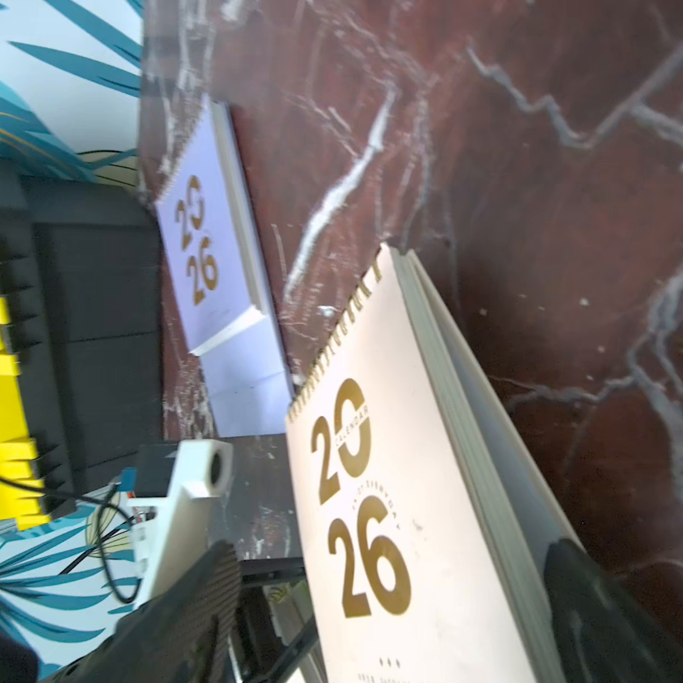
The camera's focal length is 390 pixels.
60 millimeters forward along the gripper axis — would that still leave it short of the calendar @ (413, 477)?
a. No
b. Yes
a
